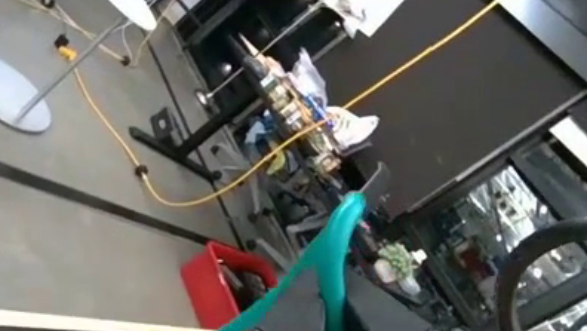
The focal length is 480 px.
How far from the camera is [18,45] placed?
7.360 feet

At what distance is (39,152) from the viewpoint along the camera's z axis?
1848 millimetres

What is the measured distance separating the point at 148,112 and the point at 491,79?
92.72 inches

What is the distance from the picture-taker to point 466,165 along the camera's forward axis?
3360mm

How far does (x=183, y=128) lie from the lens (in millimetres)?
3342

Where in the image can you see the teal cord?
(328, 253)

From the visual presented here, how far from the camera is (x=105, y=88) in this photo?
2.793m

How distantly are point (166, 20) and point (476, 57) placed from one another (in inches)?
119.95

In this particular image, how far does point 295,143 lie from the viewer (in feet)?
7.130

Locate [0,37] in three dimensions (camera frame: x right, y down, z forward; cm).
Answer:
(-133.2, -57.9, 215.3)

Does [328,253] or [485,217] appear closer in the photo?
[328,253]

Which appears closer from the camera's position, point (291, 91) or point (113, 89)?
point (291, 91)

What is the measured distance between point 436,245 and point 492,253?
0.370 m

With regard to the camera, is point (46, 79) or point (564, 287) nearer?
point (564, 287)

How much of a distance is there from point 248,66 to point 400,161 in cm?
153.3

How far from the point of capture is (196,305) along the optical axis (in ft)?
6.672

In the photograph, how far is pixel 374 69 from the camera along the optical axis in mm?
3767

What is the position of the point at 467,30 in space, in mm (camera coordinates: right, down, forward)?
(1256, -968, 3614)
